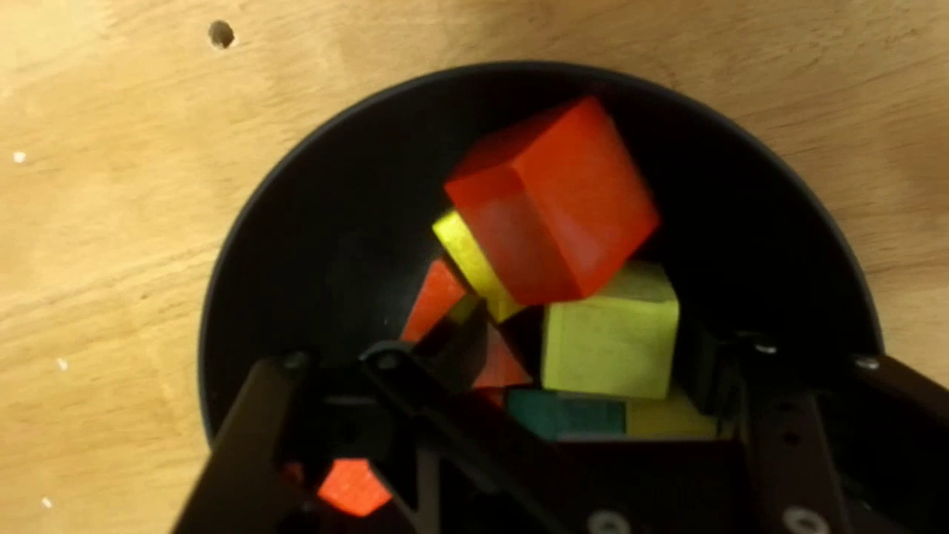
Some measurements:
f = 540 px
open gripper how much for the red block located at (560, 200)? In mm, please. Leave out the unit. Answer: 44
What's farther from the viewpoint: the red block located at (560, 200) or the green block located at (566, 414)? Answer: green block
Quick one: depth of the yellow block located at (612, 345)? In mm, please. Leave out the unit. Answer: 145
